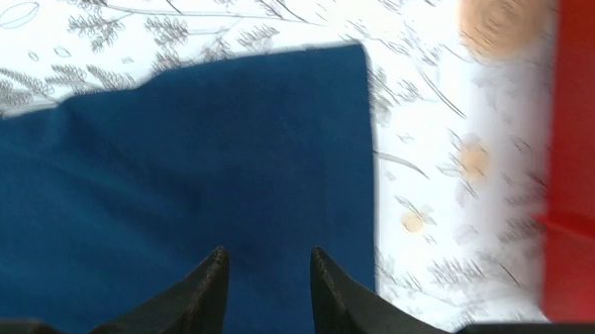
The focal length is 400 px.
Tell me the distance from the viewpoint to the navy cloth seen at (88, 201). (in cm) Digits only.

18.7

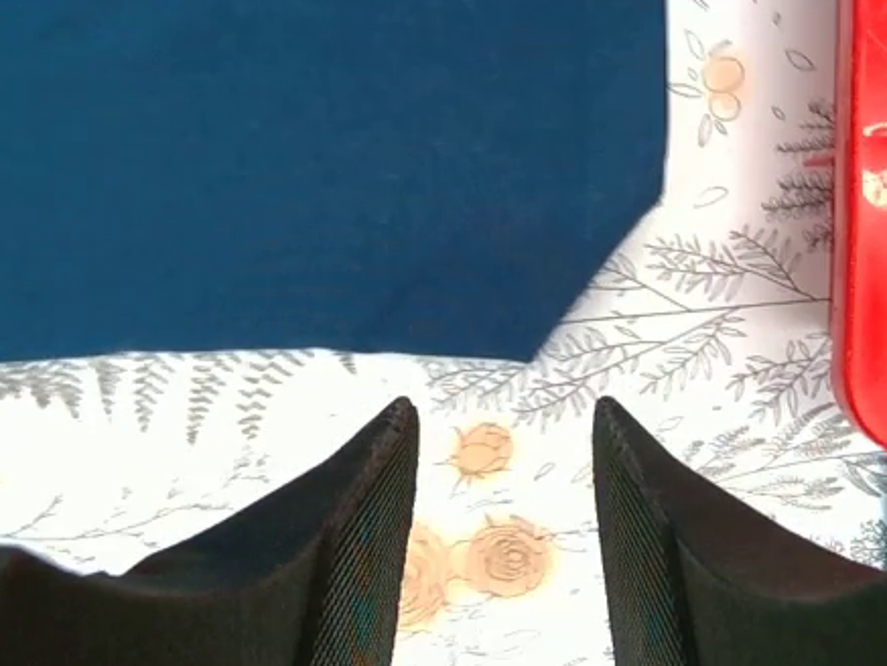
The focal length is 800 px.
Tell me the distance from the viewpoint to the navy cloth seen at (236, 82). (in cm) Digits only.

26.7

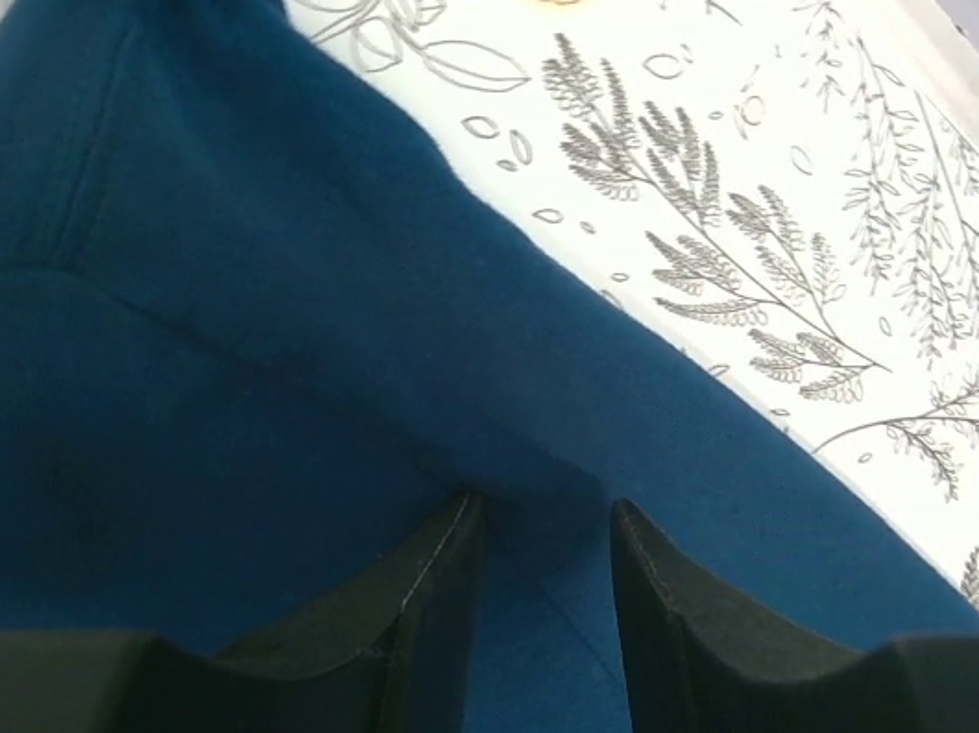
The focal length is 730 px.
Tell me the distance from the viewpoint to the navy cloth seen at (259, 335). (in cm) Digits only.

12.7

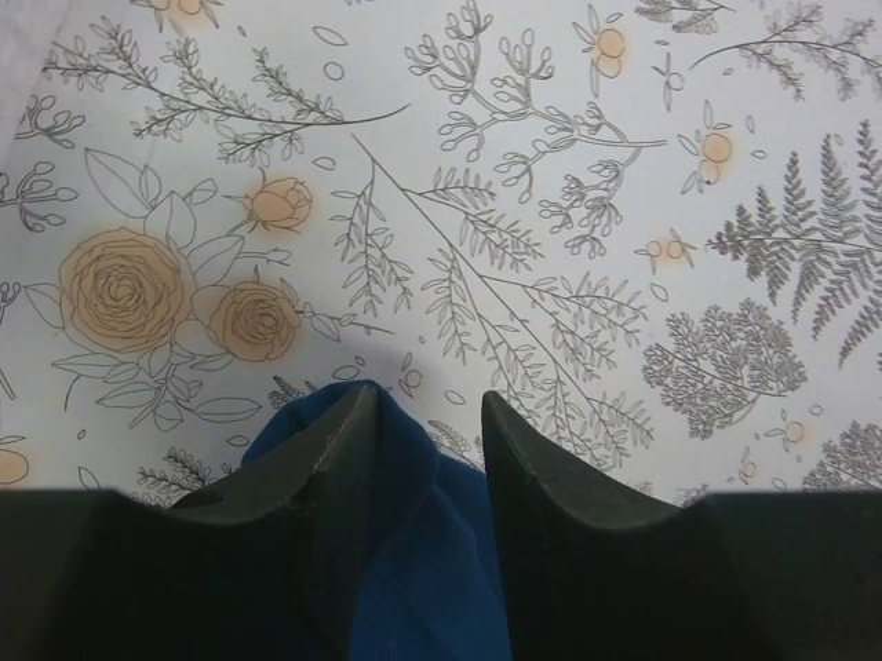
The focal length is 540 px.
Tell me the distance from the viewpoint to the navy cloth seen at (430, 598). (in cm) Digits only.

16.9

